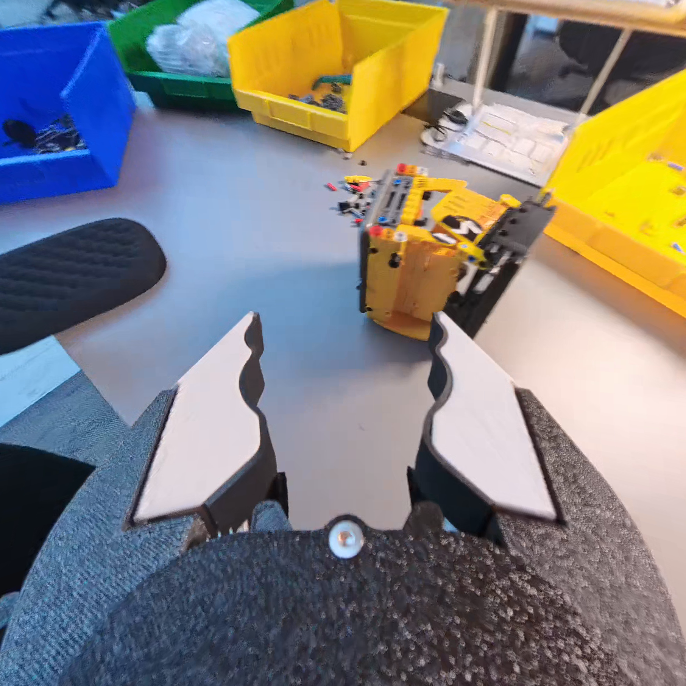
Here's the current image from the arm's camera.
### Guess how far the spot at (170, 312) is from the lens. [mm] Return JSON.
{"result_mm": 300}

### I'd like to know the distance between the spot at (81, 585) and the spot at (220, 449). [mm] Return JSON.
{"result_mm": 29}

### Checking: how far is the spot at (95, 88) from my camera right now (mm)? Return JSON.
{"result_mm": 401}

### Range to the spot at (164, 427) (mm)? Return JSON.
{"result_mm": 77}

### Need depth of the spot at (223, 543) from the camera. [mm] Return JSON.
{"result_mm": 51}

